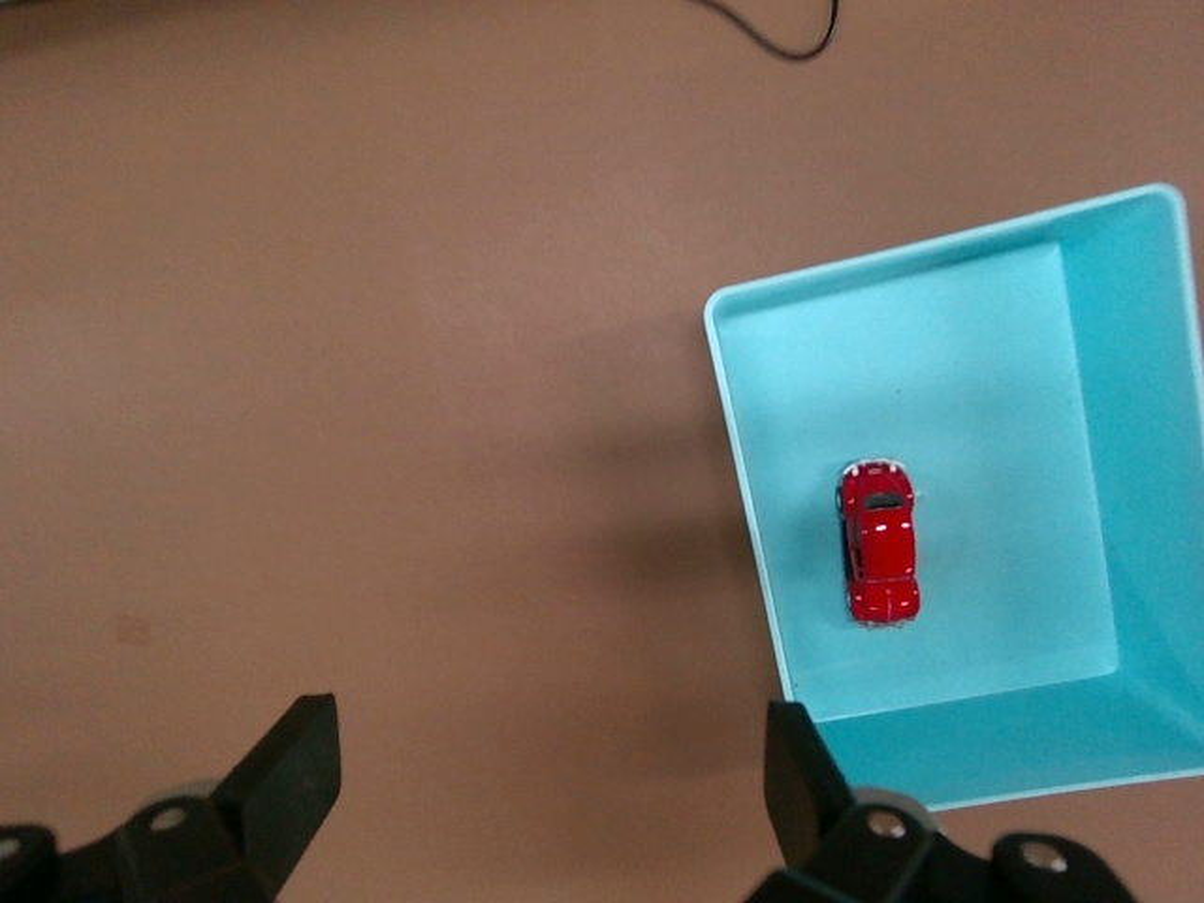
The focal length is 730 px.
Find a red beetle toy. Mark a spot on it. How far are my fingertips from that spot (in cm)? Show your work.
Where the fingertips would meet: at (558, 719), depth ≈ 16.4 cm
Red beetle toy: at (877, 542), depth ≈ 45.9 cm
Forward = object depth − fingertip depth = 45.9 − 16.4 = 29.5 cm
Right of the fingertips ≈ 18.2 cm
Down from the fingertips ≈ -0.4 cm
Total distance = √(forward² + right² + down²) = √(29.5² + 18.2² + (-0.4)²) = 34.7 cm
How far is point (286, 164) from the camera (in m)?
0.50
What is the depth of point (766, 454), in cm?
49.6
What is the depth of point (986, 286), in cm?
46.3
